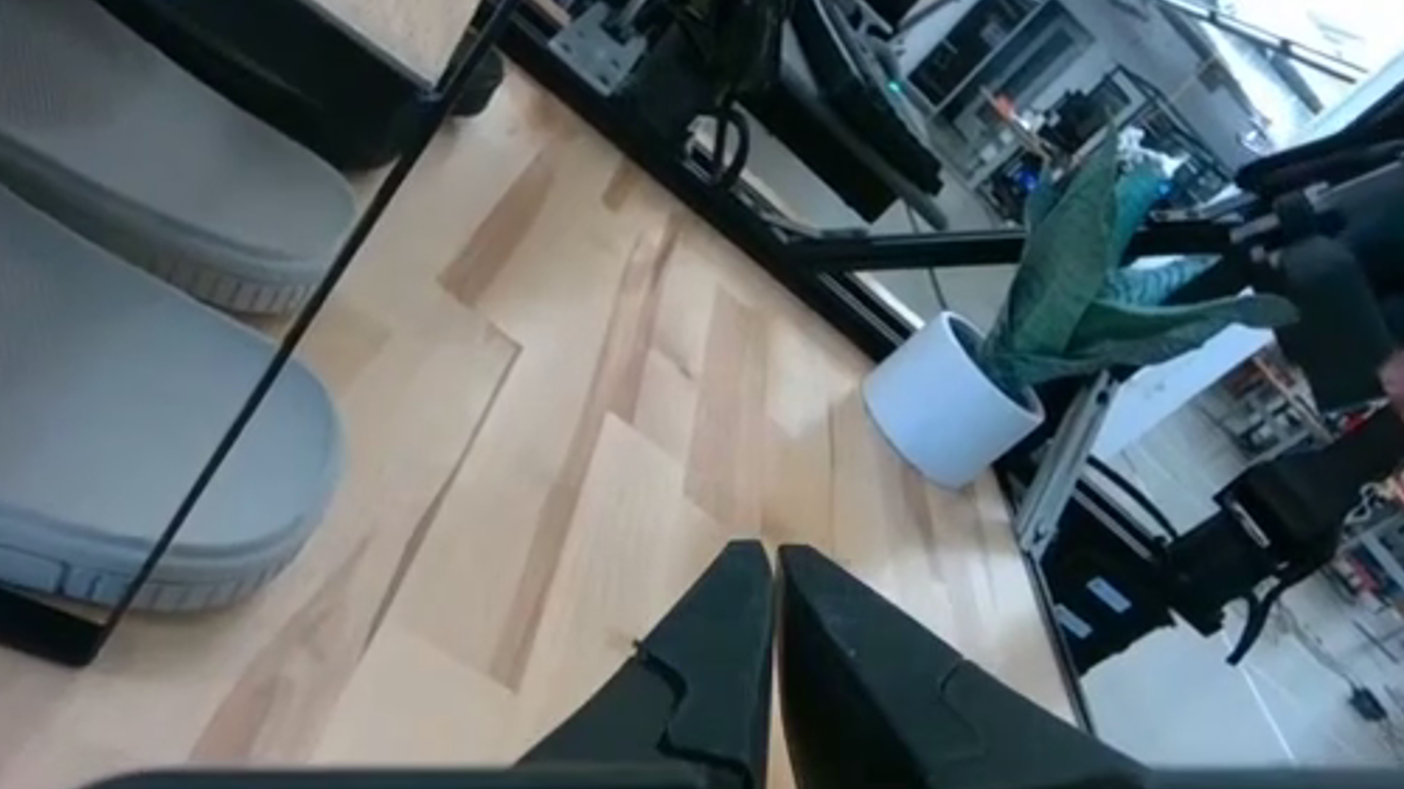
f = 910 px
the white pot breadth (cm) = 9
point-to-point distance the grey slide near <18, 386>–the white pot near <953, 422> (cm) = 48
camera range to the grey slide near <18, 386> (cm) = 19
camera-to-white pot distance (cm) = 56
